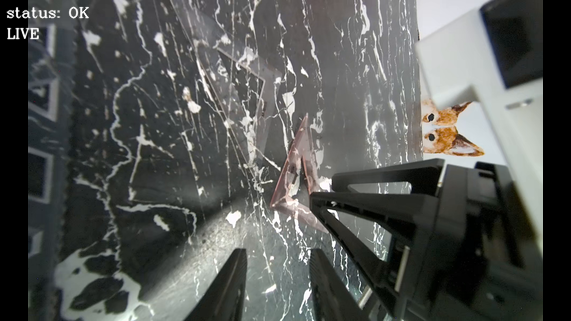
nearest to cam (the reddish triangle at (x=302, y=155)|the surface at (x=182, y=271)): the surface at (x=182, y=271)
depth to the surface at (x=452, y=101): 8.7 cm
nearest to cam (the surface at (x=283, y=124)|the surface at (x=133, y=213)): the surface at (x=133, y=213)
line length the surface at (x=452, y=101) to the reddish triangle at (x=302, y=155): 10.6 cm
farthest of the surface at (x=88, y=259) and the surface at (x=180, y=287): the surface at (x=180, y=287)
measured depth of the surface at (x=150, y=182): 9.6 cm
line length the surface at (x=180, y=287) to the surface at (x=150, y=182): 6.1 cm
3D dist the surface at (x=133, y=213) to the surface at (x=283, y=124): 11.2 cm
